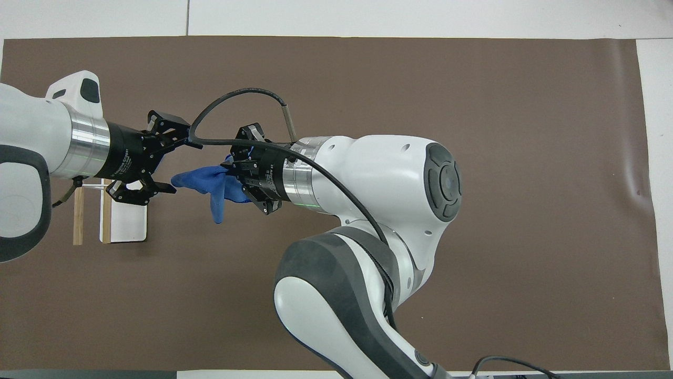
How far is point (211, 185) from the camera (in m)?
0.517
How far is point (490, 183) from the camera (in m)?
0.853
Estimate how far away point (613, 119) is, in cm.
87.6
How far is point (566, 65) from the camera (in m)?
0.887
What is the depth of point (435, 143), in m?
0.324
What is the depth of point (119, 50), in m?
0.894
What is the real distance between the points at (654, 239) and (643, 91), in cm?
35.9
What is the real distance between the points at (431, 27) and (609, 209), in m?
0.611
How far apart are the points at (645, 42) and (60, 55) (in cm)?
146.1
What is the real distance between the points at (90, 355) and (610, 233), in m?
1.227
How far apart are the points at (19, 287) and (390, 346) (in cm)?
96.7
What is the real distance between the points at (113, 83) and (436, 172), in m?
0.893
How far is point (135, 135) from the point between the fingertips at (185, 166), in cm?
13.0
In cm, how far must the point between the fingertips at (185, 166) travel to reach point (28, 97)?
25.1
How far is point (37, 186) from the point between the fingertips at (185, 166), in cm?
26.3
